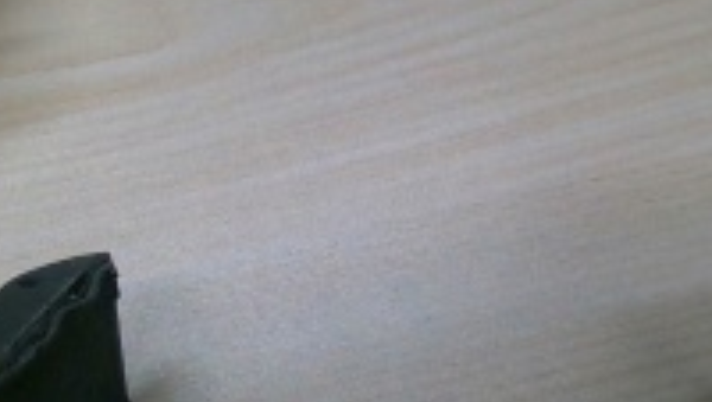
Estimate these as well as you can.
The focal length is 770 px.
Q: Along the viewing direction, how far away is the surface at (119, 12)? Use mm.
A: The depth is 139 mm.
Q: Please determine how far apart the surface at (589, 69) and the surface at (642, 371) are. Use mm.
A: Looks like 52 mm.
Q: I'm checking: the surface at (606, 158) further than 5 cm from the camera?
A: yes
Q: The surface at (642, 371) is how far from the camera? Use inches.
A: It's 4.1 in away.
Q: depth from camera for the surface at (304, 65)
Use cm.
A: Close to 13.3 cm.
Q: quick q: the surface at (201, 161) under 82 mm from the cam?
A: no
